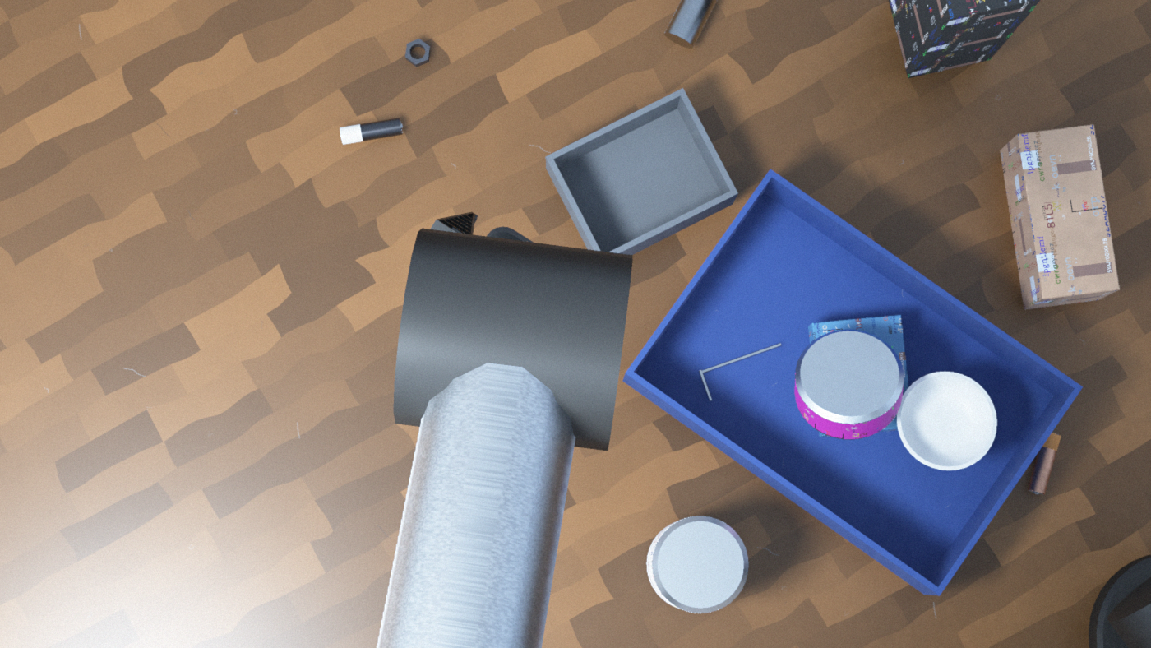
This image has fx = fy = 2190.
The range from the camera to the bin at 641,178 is 1.81m.
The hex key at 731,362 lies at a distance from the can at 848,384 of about 0.12m.
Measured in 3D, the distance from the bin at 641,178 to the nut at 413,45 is 0.22m.
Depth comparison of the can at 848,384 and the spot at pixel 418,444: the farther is the can at 848,384.
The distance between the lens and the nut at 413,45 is 1.82m.
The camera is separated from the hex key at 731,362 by 1.80m.
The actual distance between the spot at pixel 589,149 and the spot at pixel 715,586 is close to 0.38m.
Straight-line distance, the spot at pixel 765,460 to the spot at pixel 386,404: 0.31m.
